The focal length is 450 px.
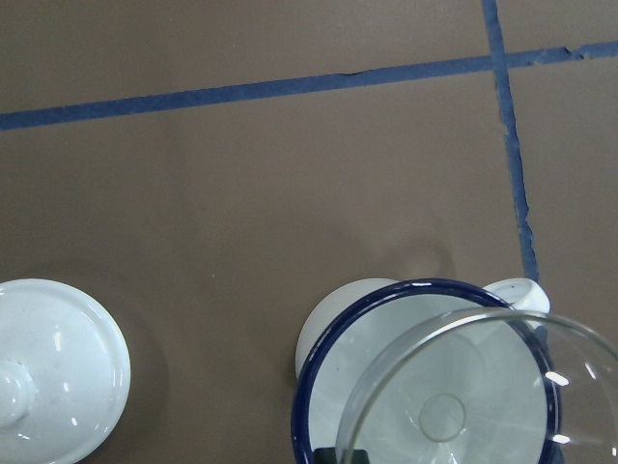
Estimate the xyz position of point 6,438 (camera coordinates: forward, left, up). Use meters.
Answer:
(0.235, 0.160, -0.107)

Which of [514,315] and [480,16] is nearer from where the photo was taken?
[514,315]

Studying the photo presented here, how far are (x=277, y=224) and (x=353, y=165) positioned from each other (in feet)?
0.20

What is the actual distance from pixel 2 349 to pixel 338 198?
203 mm

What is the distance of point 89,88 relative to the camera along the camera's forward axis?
0.872 feet

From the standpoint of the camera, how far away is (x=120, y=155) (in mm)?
267

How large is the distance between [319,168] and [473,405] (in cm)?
15.5

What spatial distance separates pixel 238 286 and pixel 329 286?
0.06 metres

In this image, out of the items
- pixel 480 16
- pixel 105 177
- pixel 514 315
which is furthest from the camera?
pixel 480 16

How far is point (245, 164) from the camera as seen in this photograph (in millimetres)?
273

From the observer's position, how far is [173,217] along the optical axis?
269 mm

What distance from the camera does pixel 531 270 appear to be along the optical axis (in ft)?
0.94

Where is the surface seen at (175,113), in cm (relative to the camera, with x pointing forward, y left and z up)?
(27.0, 8.1, 7.3)

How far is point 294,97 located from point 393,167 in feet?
0.25

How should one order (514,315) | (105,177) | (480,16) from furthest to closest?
(480,16) → (105,177) → (514,315)

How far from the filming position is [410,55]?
283 millimetres

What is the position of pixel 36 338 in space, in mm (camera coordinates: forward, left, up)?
(241, 147, -56)

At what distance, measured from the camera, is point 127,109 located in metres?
0.27

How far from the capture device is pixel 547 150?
28.9cm

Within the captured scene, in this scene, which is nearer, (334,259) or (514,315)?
(514,315)

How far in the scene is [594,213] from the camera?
0.29 meters

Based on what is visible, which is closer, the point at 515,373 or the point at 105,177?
the point at 515,373

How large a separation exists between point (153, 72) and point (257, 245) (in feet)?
0.40
